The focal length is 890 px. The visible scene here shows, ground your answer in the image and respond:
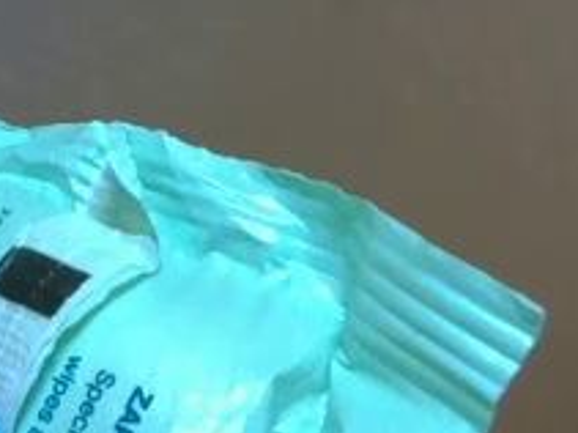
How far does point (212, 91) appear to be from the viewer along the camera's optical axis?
0.694 feet

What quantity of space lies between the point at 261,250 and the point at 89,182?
20 mm

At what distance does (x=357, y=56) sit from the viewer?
0.224m

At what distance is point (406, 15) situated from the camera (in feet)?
0.727

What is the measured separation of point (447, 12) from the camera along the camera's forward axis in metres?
0.227

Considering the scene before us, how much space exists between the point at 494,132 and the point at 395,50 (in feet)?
0.173

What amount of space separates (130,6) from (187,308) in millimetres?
115

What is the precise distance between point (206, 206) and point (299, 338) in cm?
1.7

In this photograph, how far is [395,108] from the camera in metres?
0.243

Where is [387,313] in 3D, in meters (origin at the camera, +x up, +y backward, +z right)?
(-0.009, -0.092, 0.009)

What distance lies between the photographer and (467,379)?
0.289 ft

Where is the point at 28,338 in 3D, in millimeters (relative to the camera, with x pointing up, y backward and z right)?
(-12, -82, -25)

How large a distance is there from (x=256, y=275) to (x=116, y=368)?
20mm

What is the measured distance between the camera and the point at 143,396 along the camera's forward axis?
78 millimetres

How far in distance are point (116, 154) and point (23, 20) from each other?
0.316 ft

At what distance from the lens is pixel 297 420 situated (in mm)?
86

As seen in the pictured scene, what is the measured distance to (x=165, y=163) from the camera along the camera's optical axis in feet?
0.308

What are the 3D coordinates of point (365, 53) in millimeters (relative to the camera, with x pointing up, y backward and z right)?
(40, -224, 18)
